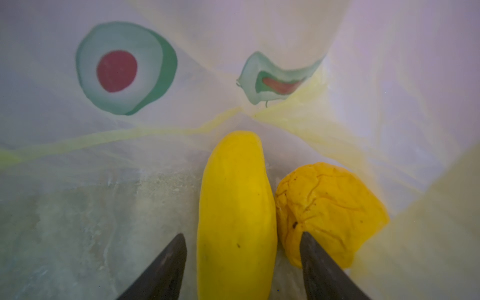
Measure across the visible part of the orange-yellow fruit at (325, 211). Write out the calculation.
True size ≈ 7.2 cm
Endpoints: (287, 256), (356, 177)
Size in pixels = √((356 - 287)² + (256 - 177)²) = 105 px
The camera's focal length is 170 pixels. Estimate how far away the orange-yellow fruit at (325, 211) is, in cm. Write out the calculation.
Distance from the camera = focal length × true size / size in pixels = 170 × 7.2 / 105 = 11.7 cm
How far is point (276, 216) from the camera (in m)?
0.126
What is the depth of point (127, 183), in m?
0.144
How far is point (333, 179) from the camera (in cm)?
12.0
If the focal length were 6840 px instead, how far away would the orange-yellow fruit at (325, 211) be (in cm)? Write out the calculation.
Distance from the camera = focal length × true size / size in pixels = 6840 × 7.2 / 105 = 469.0 cm
